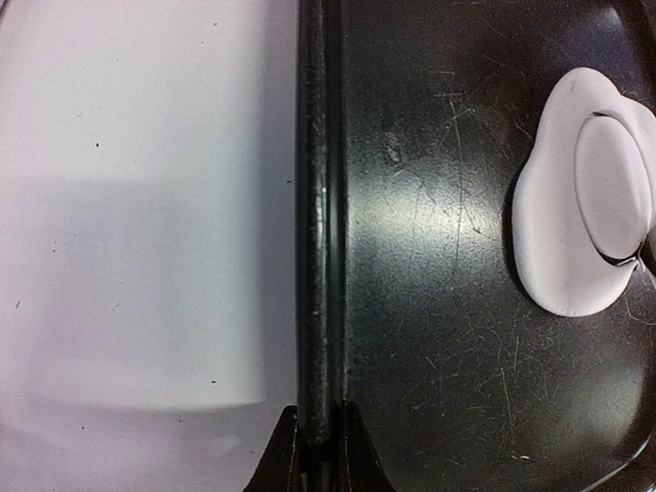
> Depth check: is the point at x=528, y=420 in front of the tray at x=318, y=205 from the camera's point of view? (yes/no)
no
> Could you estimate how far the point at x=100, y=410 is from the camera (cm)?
about 8.6 centimeters
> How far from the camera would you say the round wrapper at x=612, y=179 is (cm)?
about 10.6 centimeters
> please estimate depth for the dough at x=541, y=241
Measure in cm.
about 10.2 centimeters
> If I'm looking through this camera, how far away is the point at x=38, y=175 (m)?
about 0.082 meters
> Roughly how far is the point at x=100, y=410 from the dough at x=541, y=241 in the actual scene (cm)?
about 15.5 centimeters
